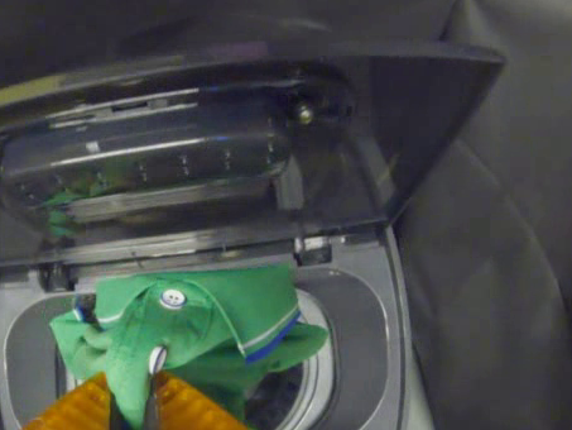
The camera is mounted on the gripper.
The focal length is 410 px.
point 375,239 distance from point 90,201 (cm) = 26.6
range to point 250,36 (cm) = 66.7
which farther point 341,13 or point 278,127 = point 341,13
